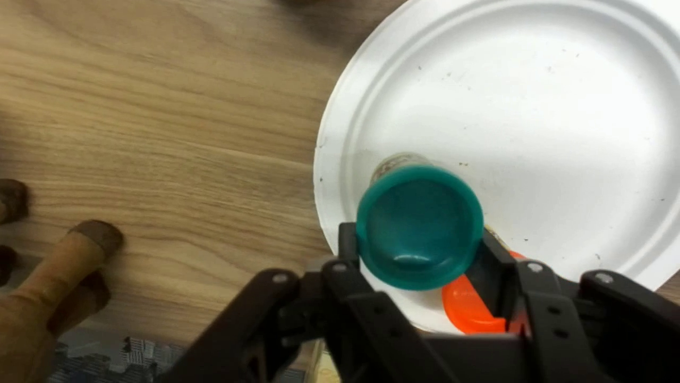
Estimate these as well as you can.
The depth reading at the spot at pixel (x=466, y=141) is 9 inches.
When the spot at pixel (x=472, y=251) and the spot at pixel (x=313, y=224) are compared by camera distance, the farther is the spot at pixel (x=313, y=224).
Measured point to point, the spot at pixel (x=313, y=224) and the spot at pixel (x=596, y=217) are 7 inches apart.
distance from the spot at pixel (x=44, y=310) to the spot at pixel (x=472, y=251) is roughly 9 inches
